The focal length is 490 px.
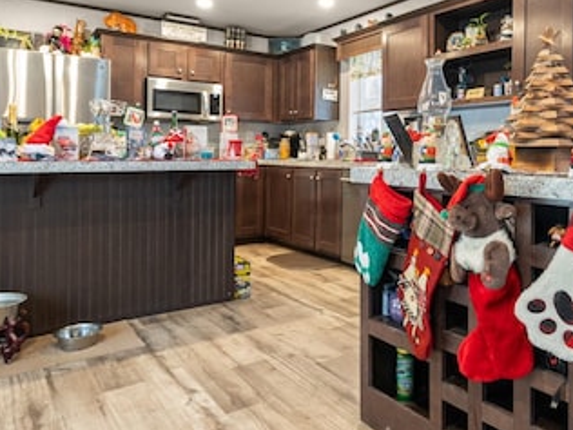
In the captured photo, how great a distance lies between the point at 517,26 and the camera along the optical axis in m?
3.02

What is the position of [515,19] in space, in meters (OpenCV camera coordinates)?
(1.55, -1.32, 3.03)

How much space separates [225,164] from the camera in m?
3.18

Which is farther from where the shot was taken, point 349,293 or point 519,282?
point 349,293

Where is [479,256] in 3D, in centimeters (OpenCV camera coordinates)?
(50, 11, 120)

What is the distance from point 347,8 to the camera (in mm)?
4845

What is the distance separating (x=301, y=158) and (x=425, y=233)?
4.12 m

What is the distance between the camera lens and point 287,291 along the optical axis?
146 inches

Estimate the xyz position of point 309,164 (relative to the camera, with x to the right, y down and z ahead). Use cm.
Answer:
(25, -50, 478)

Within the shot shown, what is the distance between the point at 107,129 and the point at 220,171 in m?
0.70

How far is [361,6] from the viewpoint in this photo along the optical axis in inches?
187

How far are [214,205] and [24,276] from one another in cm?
109

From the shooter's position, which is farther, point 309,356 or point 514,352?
point 309,356

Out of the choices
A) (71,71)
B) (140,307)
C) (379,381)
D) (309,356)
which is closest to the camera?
(379,381)

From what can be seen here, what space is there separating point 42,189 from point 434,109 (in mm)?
2226

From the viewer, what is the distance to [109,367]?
8.27ft

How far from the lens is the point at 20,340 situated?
8.78 ft

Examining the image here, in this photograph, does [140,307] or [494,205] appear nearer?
[494,205]

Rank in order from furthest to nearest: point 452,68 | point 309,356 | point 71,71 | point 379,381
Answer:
point 71,71, point 452,68, point 309,356, point 379,381

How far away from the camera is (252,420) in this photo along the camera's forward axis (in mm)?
1939

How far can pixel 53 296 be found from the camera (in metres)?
3.02

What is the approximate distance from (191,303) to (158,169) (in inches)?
36.7

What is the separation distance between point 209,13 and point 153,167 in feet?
9.87
